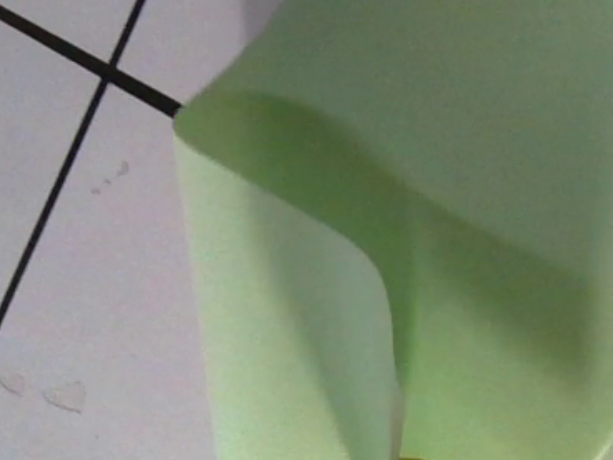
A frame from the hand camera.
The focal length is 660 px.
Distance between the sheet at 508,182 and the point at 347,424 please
0.046 m
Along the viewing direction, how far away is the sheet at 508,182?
0.099 m
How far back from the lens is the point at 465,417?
0.096 m
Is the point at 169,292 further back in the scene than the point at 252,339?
Yes
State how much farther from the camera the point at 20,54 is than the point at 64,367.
0.034 m
